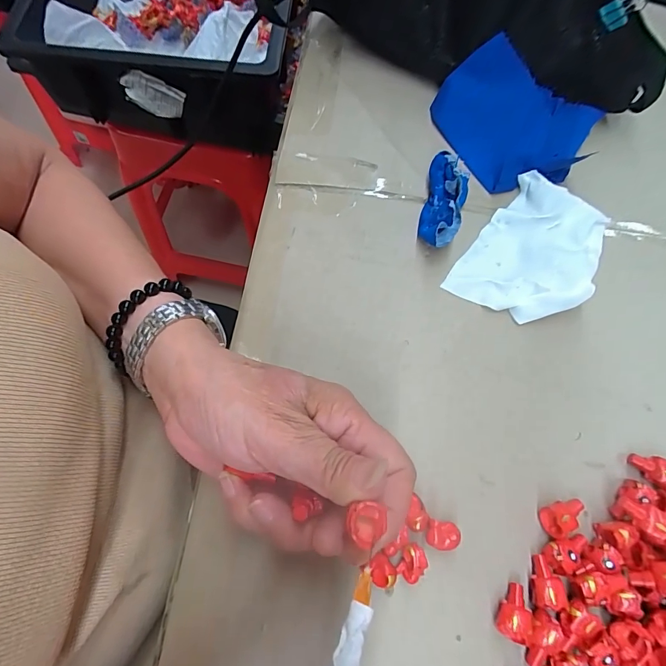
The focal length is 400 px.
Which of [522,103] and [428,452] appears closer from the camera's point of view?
[428,452]

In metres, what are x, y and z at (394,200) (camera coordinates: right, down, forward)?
(0.046, -0.100, 0.301)

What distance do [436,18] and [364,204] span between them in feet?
0.540

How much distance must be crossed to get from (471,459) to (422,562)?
66 mm

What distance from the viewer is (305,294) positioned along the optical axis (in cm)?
27.7

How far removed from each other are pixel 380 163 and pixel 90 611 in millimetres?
335

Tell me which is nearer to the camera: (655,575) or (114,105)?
(655,575)

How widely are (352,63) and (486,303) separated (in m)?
0.248

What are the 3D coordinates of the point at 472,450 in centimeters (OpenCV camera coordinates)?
(8.5, 7.2, 24.6)

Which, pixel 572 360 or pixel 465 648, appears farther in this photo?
pixel 572 360

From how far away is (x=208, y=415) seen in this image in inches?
6.83

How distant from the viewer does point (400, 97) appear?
34.0cm

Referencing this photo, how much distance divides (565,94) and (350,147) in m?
0.175

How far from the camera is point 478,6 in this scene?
0.300 meters

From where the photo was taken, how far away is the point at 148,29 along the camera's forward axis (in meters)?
0.535

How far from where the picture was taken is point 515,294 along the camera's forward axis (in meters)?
0.268

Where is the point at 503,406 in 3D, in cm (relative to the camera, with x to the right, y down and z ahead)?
(10.8, 4.6, 25.6)

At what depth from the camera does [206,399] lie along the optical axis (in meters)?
0.174

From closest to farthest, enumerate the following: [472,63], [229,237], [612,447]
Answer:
[612,447], [472,63], [229,237]

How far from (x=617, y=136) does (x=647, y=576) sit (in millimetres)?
323

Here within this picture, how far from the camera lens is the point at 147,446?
0.830 ft

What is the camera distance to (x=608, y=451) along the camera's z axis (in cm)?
25.2

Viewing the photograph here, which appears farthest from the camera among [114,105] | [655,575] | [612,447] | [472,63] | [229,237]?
[229,237]
